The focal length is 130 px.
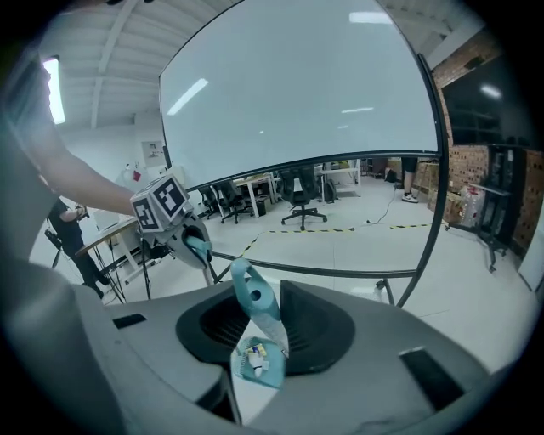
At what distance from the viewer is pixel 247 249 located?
1.466 m

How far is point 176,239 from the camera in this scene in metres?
0.208

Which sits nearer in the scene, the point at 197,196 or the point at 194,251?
the point at 194,251

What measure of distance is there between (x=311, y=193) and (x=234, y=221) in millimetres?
1633

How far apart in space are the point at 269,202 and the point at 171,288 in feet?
7.842

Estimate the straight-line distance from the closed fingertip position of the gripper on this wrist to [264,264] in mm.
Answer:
534

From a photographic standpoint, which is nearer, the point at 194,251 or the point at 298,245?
the point at 194,251

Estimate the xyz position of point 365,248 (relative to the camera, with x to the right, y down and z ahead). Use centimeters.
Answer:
(91.3, 30.3, 100.9)

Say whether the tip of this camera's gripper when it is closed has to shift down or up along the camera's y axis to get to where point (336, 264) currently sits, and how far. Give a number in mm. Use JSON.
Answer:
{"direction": "down", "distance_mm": 348}

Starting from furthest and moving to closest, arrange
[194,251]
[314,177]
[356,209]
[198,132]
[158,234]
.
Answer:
[356,209] → [314,177] → [198,132] → [194,251] → [158,234]

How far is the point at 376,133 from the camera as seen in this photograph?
0.246m

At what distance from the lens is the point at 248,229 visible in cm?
198.8

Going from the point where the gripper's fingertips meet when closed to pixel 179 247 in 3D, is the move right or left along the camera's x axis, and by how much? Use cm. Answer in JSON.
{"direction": "left", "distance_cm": 15.8}

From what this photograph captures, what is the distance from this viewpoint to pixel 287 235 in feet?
5.164

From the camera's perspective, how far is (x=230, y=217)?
110.46 inches

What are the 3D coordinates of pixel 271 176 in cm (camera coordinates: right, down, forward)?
(8.1, -94.8, 297.1)

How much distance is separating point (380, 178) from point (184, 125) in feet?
17.400

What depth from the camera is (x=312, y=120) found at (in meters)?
0.303

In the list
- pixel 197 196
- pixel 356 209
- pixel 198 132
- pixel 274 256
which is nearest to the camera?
pixel 198 132

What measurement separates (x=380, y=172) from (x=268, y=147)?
512.8cm

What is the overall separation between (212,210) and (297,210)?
2.426 metres

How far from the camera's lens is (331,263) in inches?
38.33

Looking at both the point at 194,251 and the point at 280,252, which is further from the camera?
the point at 280,252

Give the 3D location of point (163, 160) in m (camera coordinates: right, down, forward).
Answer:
(-2.277, -1.222, 2.206)

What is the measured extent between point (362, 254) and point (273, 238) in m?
0.994

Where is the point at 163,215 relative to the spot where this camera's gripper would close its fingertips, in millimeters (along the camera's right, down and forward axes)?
(-152, -54, 58)

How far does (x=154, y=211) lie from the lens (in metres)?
0.150
